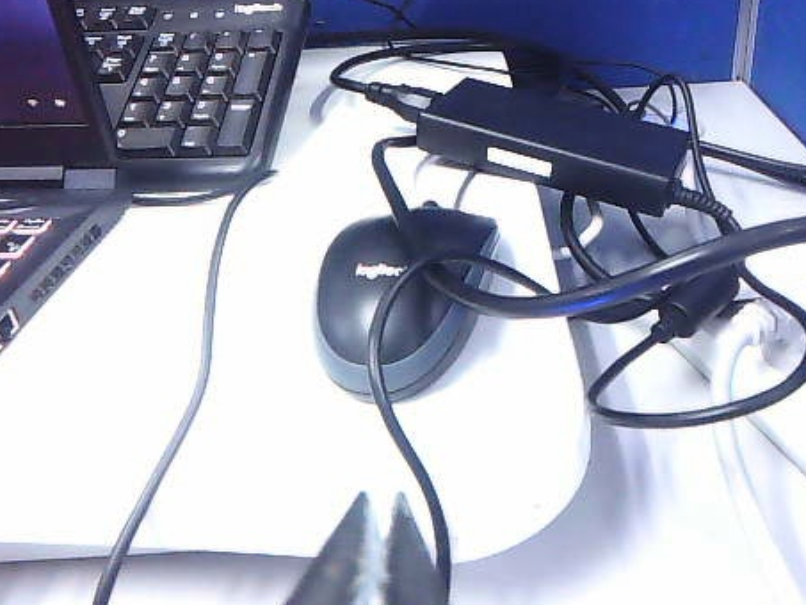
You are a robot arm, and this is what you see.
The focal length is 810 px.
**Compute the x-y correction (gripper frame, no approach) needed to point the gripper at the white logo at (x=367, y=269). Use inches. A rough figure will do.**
Left by 1in / down by 3in

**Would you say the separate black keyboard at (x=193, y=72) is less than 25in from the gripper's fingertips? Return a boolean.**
True

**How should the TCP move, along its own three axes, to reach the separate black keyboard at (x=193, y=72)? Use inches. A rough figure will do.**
Left by 6in / down by 4in / forward by 14in

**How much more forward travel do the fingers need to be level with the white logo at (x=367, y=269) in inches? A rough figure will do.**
6in

